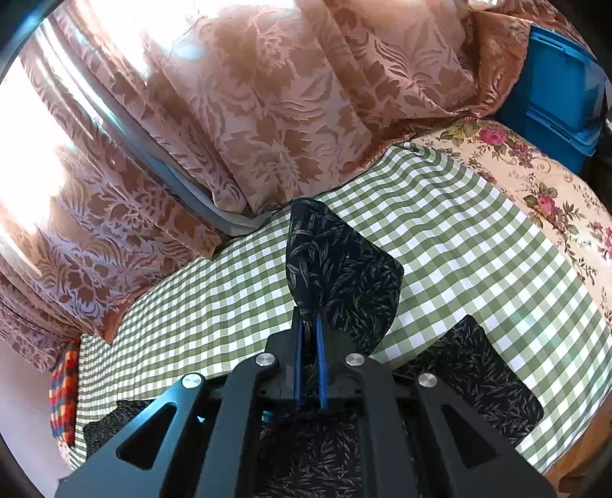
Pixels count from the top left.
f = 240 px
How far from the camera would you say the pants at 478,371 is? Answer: 6 inches
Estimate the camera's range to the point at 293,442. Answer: 8 inches
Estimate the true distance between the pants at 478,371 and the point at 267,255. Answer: 14 inches
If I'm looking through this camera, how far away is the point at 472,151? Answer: 13 inches
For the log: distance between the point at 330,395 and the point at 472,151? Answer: 18 inches
